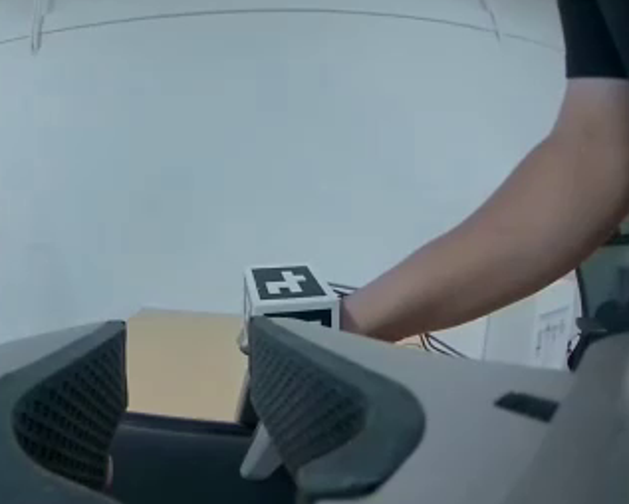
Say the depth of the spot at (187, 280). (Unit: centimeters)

122.6

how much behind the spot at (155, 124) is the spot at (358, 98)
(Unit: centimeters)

24.6

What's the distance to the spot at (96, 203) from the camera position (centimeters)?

107.1

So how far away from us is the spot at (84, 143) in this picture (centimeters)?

101.9

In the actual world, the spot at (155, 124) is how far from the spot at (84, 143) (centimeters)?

37.1

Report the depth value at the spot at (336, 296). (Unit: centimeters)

24.2

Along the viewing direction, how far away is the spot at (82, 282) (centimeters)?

109.4

